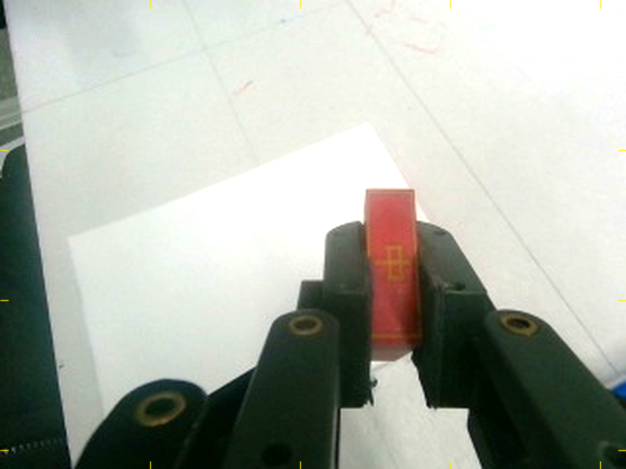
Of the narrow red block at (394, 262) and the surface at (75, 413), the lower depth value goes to the narrow red block at (394, 262).
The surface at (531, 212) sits 186 millimetres from the camera.
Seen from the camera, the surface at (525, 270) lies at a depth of 175 millimetres.
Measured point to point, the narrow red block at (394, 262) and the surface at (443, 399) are 29 millimetres apart.
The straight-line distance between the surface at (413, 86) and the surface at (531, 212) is 92 millimetres.
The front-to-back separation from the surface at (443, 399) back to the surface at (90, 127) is 160 millimetres.
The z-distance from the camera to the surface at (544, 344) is 63 millimetres.
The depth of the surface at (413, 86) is 225 millimetres.
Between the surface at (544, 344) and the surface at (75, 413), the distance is 175 millimetres.
